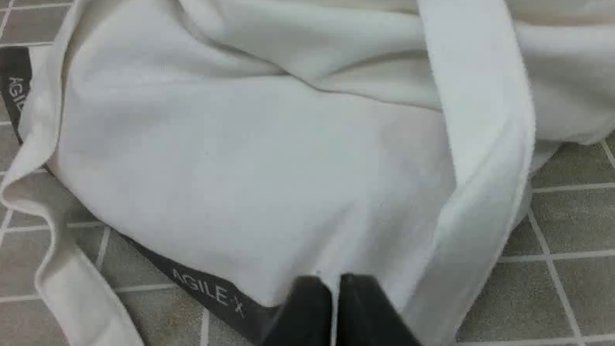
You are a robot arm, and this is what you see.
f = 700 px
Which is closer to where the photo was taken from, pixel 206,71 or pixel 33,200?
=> pixel 206,71
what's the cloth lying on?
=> The white cloth is lying on a grey tiled surface with pale lines.
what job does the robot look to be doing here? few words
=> Probably handling or folding fabric
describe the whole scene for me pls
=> A rumpled white cloth item with long white straps is spread over a grey tiled surface. It has dark trim printed with AGILE-X in light letters. Dark gripper fingers show at the bottom edge of the view.
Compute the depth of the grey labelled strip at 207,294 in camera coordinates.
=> The camera is 25.5 cm from the grey labelled strip at 207,294.
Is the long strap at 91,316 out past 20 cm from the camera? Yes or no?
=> Yes
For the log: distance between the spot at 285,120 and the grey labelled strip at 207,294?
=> My estimate is 6.9 cm.
